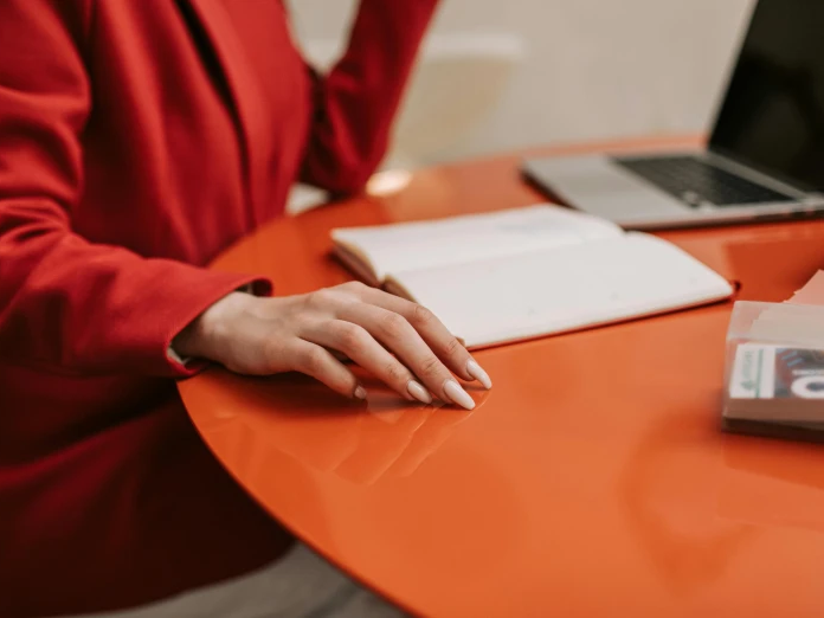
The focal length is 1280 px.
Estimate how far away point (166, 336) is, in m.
0.757
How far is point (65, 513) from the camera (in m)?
0.895
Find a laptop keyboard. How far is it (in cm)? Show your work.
Pixel: (700, 180)
Endpoints: (615, 161), (794, 199)
Span in the image = sqrt((794 - 615)^2 + (199 - 161)^2) = 183 px
Real span ≈ 16.0 cm
Distance = focal length * real span / span in the image = 1280 * 16.0 / 183 = 111.9 cm
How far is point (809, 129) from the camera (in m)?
1.088
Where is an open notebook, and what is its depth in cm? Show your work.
Pixel: (527, 272)
Endpoints: (335, 251), (729, 283)
Span in the image = sqrt((729 - 335)^2 + (283 - 251)^2) = 395 px
Real span ≈ 26.6 cm
Distance = focal length * real span / span in the image = 1280 * 26.6 / 395 = 86.2 cm
